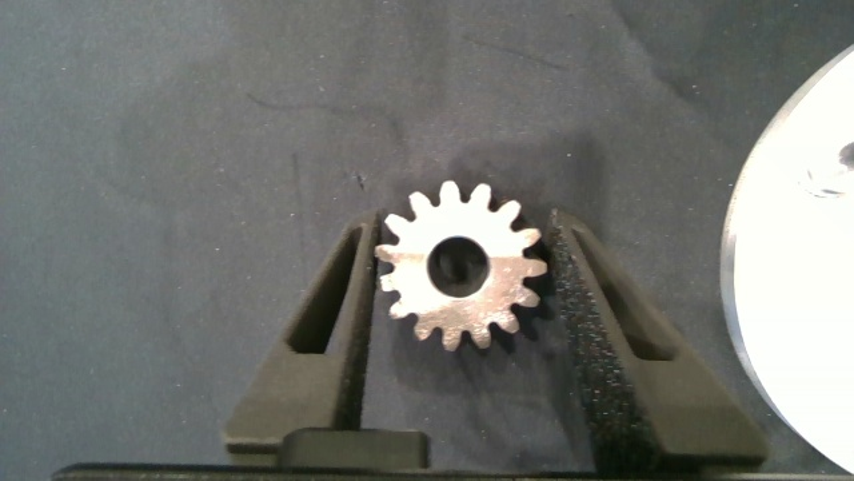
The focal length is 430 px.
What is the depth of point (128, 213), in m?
0.138
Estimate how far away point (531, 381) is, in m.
0.132
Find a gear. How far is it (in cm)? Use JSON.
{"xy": [458, 229], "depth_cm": 11.2}
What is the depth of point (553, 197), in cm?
12.5
